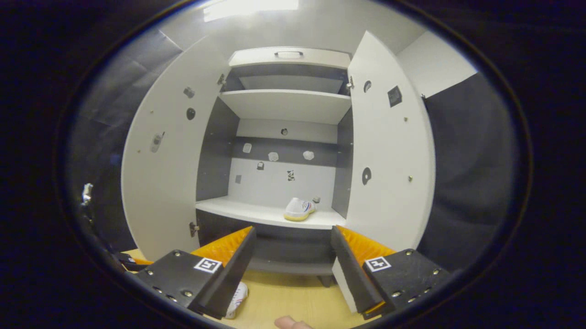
Between the point at [322, 117] and the point at [391, 144], which is at greater depth?
point at [322, 117]
Estimate the distance between the camera and the point at [197, 258]. I need it in metres.
0.062
How far are the point at [398, 213] and the point at [383, 97] from each other? I need it in metres.
0.235
Estimate how far from the lens the point at [405, 111] is. I need it in metres.
0.155
The point at [339, 99] is how far from the camera? I need it in metres.
0.442
Between the point at [398, 213] and the point at [383, 97], which is further from where the shot was taken?
point at [383, 97]
